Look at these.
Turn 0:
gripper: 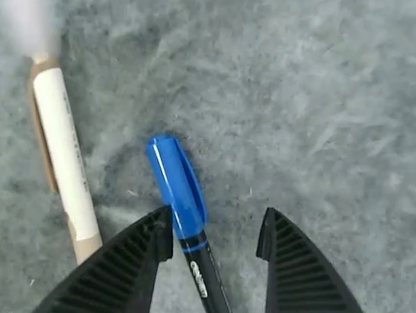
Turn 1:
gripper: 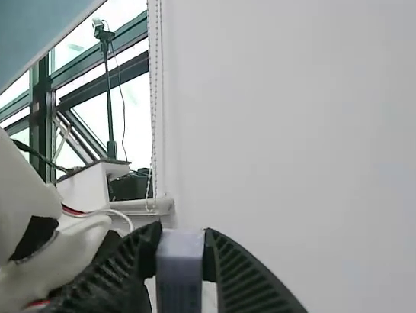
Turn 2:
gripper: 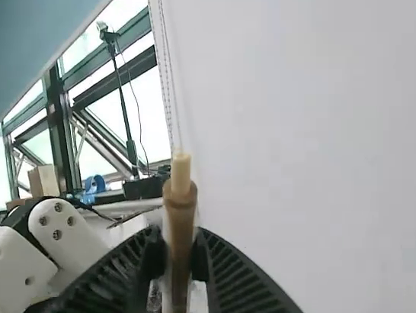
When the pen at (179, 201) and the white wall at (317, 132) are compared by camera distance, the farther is the white wall.
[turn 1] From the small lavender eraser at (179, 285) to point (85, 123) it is 1294 millimeters.
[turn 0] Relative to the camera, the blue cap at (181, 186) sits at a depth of 132 millimeters.
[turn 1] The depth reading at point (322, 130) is 478 millimeters.
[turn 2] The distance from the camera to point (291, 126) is 560 millimeters.
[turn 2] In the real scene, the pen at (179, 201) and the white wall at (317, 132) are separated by 458 millimeters, point to point.
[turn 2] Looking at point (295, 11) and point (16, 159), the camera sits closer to point (295, 11).
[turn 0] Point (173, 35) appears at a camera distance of 133 millimeters.
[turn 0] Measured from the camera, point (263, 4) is 132 millimeters away.
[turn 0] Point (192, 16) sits 133 millimeters from the camera.
